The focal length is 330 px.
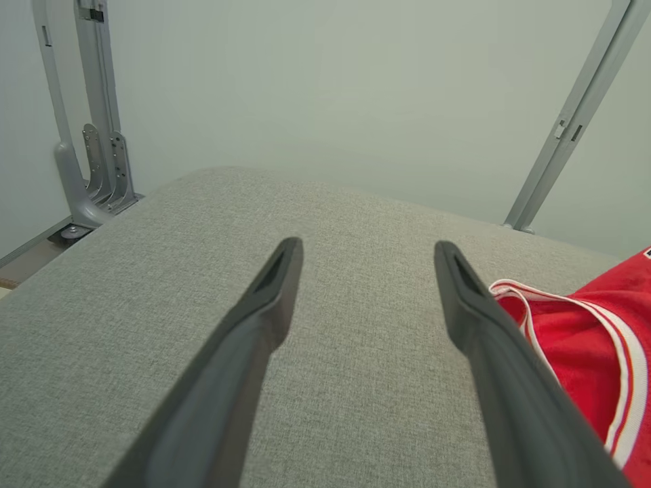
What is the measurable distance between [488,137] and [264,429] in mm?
676

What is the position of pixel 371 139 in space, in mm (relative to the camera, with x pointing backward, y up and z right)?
(-688, 222, 96)

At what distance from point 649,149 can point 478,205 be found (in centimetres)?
36.3

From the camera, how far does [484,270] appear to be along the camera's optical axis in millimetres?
349

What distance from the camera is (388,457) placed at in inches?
7.63

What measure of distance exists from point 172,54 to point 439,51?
0.51 m

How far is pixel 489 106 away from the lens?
0.62 m

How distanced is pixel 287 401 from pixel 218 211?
0.752 ft

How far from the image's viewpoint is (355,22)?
56.7cm

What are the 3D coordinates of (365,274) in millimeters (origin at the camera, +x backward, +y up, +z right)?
(-315, -29, 37)

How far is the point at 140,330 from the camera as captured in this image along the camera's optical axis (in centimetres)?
24.0

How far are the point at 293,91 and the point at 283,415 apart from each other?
0.60 m

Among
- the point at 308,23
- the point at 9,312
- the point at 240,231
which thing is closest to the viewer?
the point at 9,312

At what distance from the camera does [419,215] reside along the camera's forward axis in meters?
0.43

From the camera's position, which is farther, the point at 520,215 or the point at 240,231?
the point at 520,215

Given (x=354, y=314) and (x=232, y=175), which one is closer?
(x=354, y=314)

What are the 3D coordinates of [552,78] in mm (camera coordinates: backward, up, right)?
(-576, 318, 432)

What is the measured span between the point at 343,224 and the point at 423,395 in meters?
0.21

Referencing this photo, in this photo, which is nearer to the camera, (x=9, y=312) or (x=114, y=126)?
(x=9, y=312)

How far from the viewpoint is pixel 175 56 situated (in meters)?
0.64

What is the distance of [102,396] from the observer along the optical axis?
203 mm

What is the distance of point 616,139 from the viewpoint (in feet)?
2.00

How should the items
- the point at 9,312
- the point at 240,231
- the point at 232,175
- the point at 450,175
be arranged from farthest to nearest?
the point at 450,175
the point at 232,175
the point at 240,231
the point at 9,312
